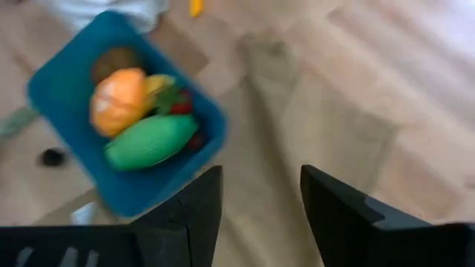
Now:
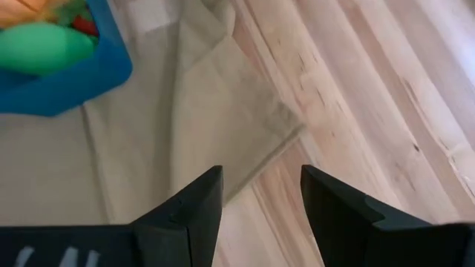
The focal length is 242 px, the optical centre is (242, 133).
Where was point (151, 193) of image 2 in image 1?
[286, 234]
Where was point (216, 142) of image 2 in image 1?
[326, 168]
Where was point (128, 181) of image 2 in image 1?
[262, 230]
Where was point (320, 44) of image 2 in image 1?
[377, 52]
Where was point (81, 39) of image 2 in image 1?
[182, 121]
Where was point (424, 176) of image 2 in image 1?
out of view
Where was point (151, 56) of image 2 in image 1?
[235, 114]
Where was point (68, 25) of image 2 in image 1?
[167, 113]
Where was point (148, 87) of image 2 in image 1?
[245, 141]
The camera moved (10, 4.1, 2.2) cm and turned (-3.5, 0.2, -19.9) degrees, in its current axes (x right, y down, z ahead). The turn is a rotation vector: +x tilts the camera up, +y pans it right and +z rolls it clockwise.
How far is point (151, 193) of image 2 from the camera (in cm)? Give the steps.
In image 1: (286, 234)
Lens distortion: small
Corrected for the turn = (286, 234) rotated by (3.5, -0.2, 19.9) degrees = (251, 226)
Shift in x = 251 - 151 = 100 px
Pixels from centre = 251 - 242 = 9 px
Depth = (focal length * move right - pixels from centre * move ahead) / shift = (242 * 10 - 9 * 2.2) / 100 = (2420 - 19.8) / 100 = 2400.2 / 100 = 24.0 cm
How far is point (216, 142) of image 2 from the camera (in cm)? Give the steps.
In image 1: (326, 168)
Lens distortion: small
Corrected for the turn = (326, 168) rotated by (3.5, -0.2, 19.9) degrees = (310, 179)
Shift in x = 310 - 216 = 94 px
Pixels from centre = 310 - 242 = 68 px
Depth = (focal length * move right - pixels from centre * move ahead) / shift = (242 * 10 - 68 * 2.2) / 94 = (2420 - 149.6) / 94 = 2270.4 / 94 = 24.2 cm
